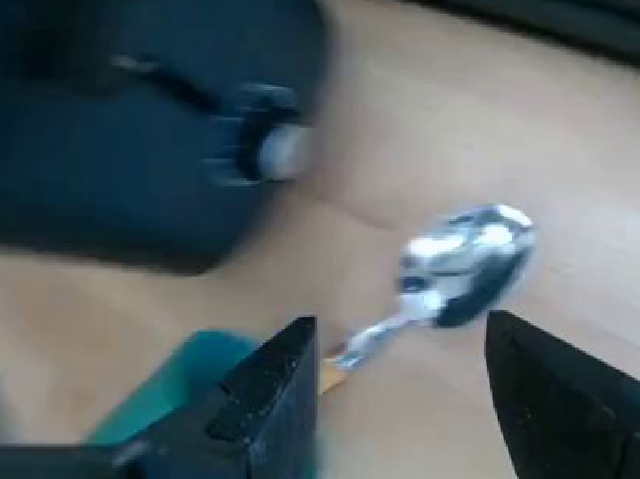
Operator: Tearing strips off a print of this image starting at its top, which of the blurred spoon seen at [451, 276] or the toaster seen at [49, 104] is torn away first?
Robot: the toaster
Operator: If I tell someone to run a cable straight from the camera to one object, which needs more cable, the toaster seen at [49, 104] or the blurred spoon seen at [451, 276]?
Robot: the blurred spoon
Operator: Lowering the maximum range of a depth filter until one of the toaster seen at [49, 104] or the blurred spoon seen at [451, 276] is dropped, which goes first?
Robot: the blurred spoon
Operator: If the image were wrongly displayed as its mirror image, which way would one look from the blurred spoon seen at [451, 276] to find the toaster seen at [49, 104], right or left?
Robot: right
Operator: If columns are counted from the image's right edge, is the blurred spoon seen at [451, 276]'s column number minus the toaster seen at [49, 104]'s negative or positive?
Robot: negative
